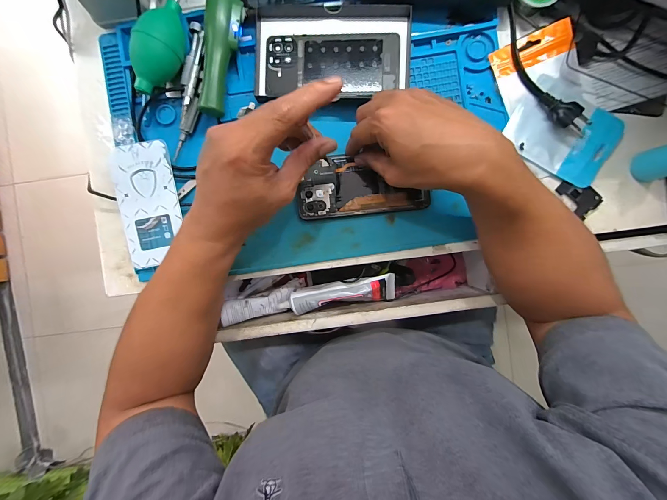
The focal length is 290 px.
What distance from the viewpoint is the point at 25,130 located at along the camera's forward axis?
119.0 cm

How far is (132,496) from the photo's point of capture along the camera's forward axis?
0.239m

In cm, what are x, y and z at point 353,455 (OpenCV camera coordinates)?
(1.7, 17.7, 24.8)

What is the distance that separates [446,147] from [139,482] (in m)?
0.384

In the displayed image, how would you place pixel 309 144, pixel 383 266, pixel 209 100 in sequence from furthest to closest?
pixel 383 266, pixel 209 100, pixel 309 144

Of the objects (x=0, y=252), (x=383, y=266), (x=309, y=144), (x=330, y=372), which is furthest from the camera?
(x=0, y=252)

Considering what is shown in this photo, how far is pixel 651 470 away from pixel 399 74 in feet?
1.310

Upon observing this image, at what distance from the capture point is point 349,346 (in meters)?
0.396

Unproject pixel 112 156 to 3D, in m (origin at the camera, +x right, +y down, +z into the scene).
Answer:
(-0.264, -0.111, 0.345)

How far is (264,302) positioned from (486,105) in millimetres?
383

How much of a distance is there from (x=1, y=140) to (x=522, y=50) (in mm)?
1749

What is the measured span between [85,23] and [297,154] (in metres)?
0.342

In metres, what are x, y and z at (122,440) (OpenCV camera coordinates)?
(-0.200, 0.181, 0.274)

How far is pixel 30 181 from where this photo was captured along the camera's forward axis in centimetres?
120.4

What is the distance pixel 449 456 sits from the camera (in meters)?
0.229

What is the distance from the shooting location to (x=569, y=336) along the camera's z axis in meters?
0.286

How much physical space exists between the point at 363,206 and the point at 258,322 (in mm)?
223

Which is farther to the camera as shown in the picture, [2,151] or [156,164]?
[2,151]

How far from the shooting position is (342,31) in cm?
33.7

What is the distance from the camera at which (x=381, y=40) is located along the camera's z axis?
1.096ft

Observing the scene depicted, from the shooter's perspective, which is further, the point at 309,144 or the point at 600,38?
the point at 600,38

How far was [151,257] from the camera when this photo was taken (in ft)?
1.168

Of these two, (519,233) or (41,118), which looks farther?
(41,118)
